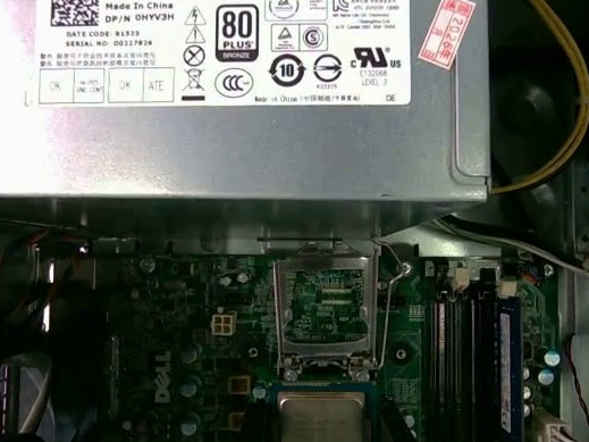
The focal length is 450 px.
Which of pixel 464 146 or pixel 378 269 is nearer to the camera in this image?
pixel 464 146

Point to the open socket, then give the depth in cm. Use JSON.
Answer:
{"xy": [326, 299], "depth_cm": 22.9}

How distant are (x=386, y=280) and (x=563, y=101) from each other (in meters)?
0.140

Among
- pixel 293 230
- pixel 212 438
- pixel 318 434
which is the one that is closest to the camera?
pixel 318 434

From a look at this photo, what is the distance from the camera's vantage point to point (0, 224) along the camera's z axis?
0.148 meters

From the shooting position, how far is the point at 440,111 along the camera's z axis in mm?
92

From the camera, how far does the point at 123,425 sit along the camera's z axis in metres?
0.222

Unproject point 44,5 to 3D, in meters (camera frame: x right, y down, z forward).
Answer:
(-0.052, -0.045, 0.096)

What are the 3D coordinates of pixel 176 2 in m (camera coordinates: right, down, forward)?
(-0.025, -0.045, 0.095)

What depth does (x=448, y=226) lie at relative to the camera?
22.3 cm

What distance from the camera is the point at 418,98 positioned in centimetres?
9.2

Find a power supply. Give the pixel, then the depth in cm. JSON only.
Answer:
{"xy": [208, 78], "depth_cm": 9.4}

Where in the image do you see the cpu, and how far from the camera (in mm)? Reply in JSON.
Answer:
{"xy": [322, 435], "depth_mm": 149}

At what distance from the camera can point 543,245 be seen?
221 millimetres

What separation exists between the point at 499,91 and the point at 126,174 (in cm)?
22.3

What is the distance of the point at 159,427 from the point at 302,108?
197 mm

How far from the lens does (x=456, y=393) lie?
0.220 meters

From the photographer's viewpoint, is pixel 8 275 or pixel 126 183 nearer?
pixel 126 183

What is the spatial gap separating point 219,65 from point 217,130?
1.4cm

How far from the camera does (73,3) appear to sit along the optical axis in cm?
9.6
